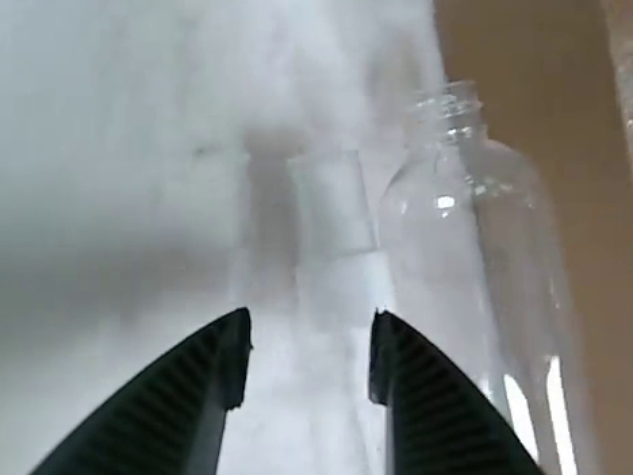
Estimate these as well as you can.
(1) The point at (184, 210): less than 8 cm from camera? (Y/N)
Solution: N
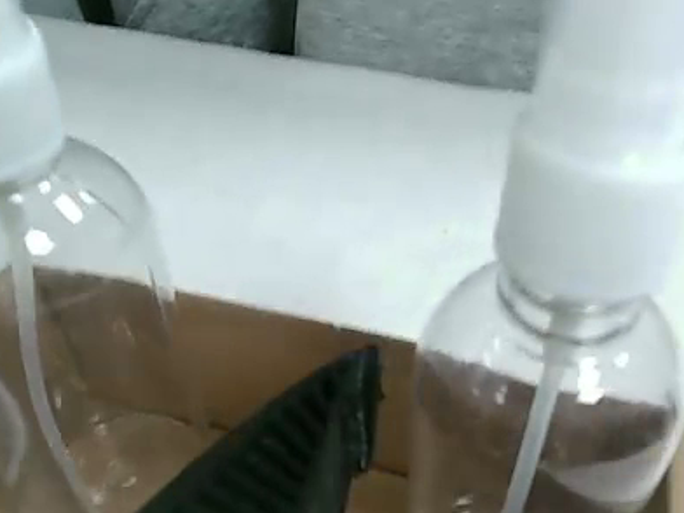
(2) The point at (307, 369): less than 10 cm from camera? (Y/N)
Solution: N
